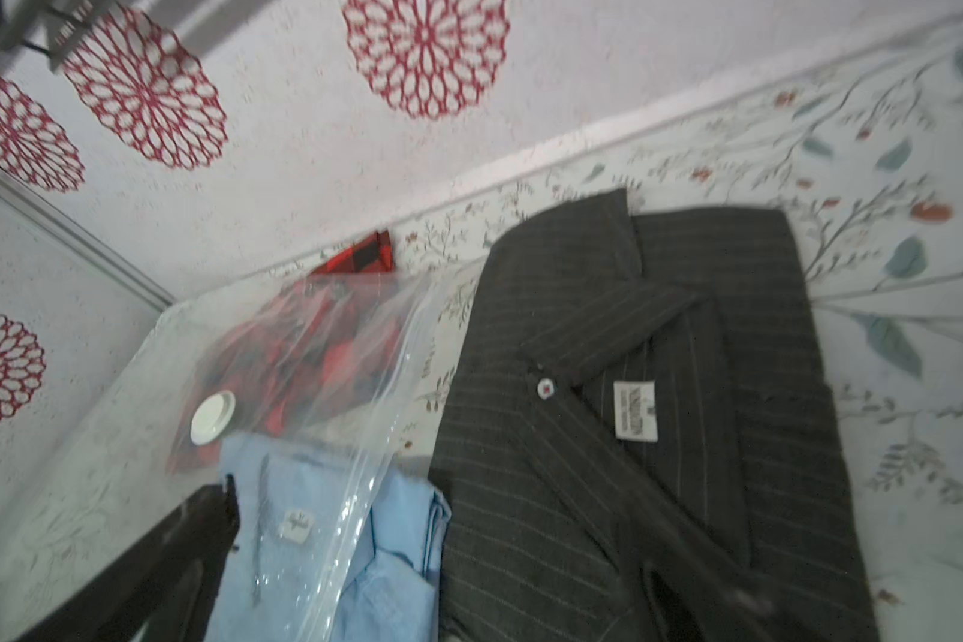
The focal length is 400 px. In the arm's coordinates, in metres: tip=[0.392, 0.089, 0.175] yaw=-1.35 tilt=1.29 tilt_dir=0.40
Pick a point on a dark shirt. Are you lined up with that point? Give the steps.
Dark shirt: at (631, 364)
Going straight down, the gripper lands at: (605, 613)
Gap right in the picture: about 0.051 m
Gap up in the picture: about 0.116 m
Picture right, in the arm's axes = (cos(yaw), sin(yaw)) = (cos(-1.35), sin(-1.35)) = (0.219, -0.976)
Picture up, in the arm's axes = (-sin(yaw), cos(yaw)) = (0.976, 0.219)
Move = gap right * picture right + gap up * picture up = 0.051 * (0.219, -0.976) + 0.116 * (0.976, 0.219) = (0.124, -0.024) m
New position = tip + move = (0.392, 0.089) + (0.124, -0.024) = (0.516, 0.065) m
Distance to move = sqrt(0.124^2 + (-0.024)^2) = 0.126 m
Lined up (within 0.02 m)? 0.126 >= 0.02, so no
